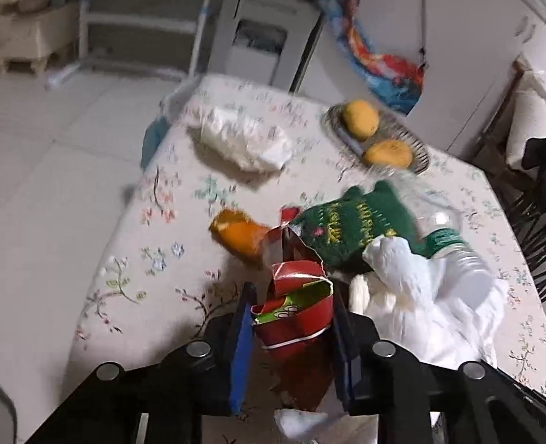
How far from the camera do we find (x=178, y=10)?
3.355 ft

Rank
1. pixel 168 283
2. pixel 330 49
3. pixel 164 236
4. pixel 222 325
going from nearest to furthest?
pixel 222 325 → pixel 168 283 → pixel 164 236 → pixel 330 49

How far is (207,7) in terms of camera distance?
915mm

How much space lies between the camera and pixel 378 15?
867mm

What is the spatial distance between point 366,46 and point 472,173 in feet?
2.514

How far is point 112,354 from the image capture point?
0.479ft

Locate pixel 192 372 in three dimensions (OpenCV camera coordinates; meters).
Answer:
(-0.021, 0.039, 0.070)

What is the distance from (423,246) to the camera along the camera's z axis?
172mm

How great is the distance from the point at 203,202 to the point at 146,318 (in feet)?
0.341

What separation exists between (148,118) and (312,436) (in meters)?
1.079

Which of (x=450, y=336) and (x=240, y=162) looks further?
(x=240, y=162)

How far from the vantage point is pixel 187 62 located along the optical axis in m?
1.233

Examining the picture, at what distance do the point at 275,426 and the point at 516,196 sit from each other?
1.378 meters

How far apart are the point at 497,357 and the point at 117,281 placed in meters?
0.334

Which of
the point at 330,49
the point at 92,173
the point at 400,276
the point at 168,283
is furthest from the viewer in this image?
the point at 330,49

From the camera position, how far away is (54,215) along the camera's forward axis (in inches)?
24.92

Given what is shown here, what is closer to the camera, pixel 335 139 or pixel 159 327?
pixel 159 327

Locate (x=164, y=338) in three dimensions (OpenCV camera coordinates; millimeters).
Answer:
(-65, 69, 164)

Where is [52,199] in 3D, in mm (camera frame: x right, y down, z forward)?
(-594, -56, 657)

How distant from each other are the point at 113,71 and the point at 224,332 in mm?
1430

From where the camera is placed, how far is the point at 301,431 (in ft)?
0.310

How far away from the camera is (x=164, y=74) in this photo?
1158 millimetres
